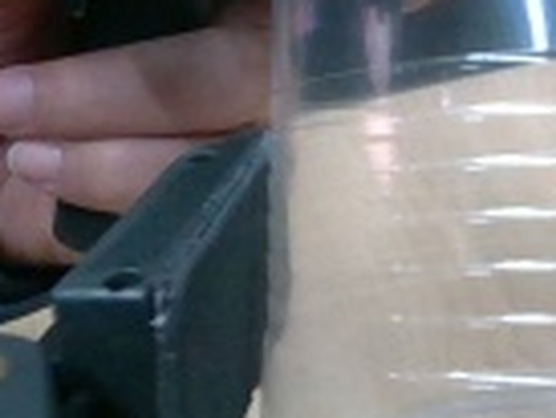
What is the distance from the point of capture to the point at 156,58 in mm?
170

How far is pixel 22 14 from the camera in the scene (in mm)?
183

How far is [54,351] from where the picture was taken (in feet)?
0.270

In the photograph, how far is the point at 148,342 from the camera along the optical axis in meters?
0.078

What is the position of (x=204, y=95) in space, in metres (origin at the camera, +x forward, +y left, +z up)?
(0.168, 0.013, 0.021)

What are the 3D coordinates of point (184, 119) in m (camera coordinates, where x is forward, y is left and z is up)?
(0.171, 0.016, 0.017)

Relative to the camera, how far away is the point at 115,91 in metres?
0.172

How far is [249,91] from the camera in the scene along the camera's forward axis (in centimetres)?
16.7

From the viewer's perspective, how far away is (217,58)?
0.548 feet

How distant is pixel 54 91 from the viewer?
17.5cm

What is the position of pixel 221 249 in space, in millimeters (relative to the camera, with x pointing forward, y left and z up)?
(85, 5, -4)

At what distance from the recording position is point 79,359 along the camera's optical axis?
81 millimetres
